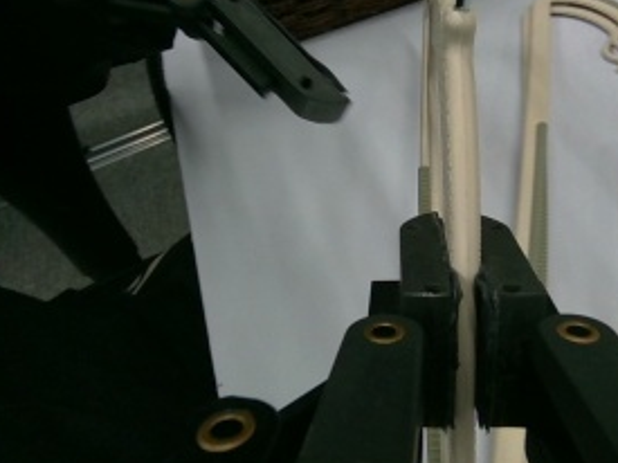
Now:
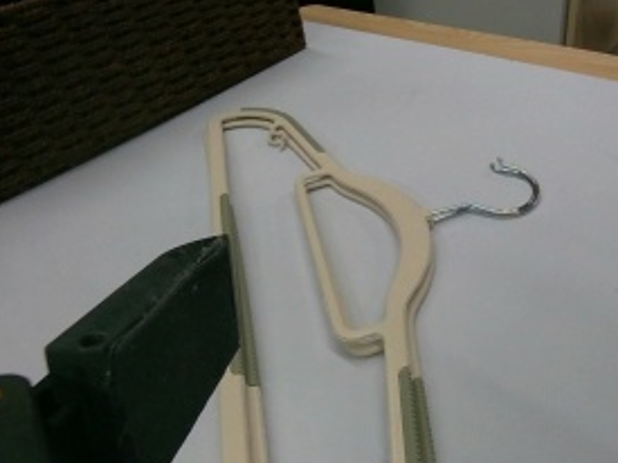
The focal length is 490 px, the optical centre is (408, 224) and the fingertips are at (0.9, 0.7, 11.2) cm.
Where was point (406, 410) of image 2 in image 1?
out of view
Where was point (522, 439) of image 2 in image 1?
out of view
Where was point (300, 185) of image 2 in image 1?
out of view
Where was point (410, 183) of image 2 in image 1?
out of view
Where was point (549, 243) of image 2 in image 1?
out of view
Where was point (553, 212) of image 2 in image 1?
out of view
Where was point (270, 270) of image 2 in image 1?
[579, 252]
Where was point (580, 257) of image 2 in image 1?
out of view
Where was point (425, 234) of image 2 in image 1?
out of view
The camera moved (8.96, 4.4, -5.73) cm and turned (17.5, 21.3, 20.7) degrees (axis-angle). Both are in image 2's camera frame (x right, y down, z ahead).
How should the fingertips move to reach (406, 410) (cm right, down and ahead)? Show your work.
Same point in image 1: out of view, so can't triangulate
Depth ≈ 21.0 cm
Right of the camera = (x − centre x) × depth ÷ focal length = (406 − 408) × 21.0 ÷ 490 = -0.1 cm
Down from the camera = (y − centre y) × depth ÷ focal length = (410 − 224) × 21.0 ÷ 490 = 8.0 cm
Offset = (right, down, depth) − fingertips = (-0.1, 8.0, 21.0) − (0.9, 0.7, 11.2) = (-1.0, 7.3, 9.8) cm
Between the fingers? no
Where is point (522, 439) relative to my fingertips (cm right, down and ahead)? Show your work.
Same point in image 1: out of view, so can't triangulate
Depth ≈ 20.2 cm
Right of the camera = (x − centre x) × depth ÷ focal length = (522 − 408) × 20.2 ÷ 490 = 4.7 cm
Down from the camera = (y − centre y) × depth ÷ focal length = (439 − 224) × 20.2 ÷ 490 = 8.9 cm
Offset = (right, down, depth) − fingertips = (4.7, 8.9, 20.2) − (0.9, 0.7, 11.2) = (3.8, 8.2, 9.0) cm
Between the fingers? no
